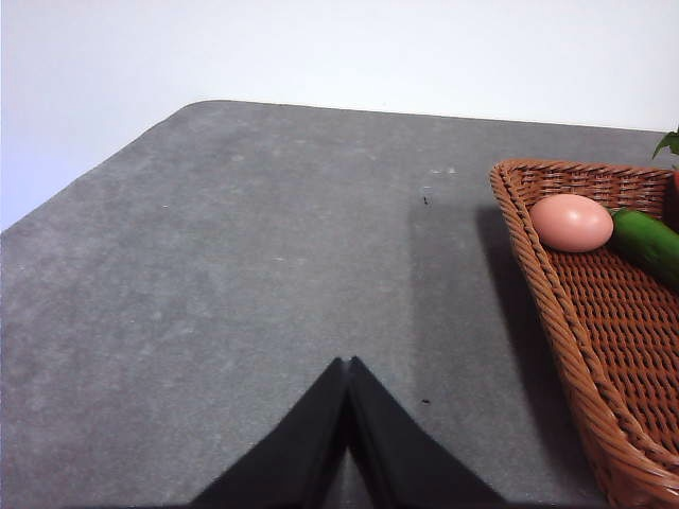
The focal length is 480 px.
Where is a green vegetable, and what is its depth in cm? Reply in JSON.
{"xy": [642, 238], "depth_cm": 34.9}
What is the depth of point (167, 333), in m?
0.30
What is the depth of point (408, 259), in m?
0.38
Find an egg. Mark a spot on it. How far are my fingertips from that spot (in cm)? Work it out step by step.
Where the fingertips would meet: at (351, 370), depth ≈ 12.3 cm
Egg: at (571, 223), depth ≈ 35.7 cm
Ahead = object depth − fingertip depth = 35.7 − 12.3 = 23.4 cm
Right of the fingertips ≈ 16.4 cm
Down from the fingertips ≈ -5.3 cm
Total distance = √(ahead² + right² + down²) = √(23.4² + 16.4² + (-5.3)²) = 29.1 cm
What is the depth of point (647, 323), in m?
0.31
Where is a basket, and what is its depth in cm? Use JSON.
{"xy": [609, 317], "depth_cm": 31.4}
